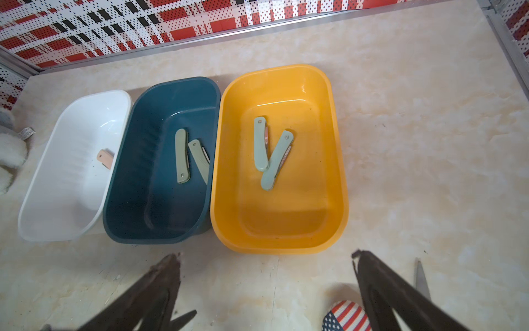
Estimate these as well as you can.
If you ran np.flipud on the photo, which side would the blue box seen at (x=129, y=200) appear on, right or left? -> left
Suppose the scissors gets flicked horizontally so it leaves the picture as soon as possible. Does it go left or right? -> right
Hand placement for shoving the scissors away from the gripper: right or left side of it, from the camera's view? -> left
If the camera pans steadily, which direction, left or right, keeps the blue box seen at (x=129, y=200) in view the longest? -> left
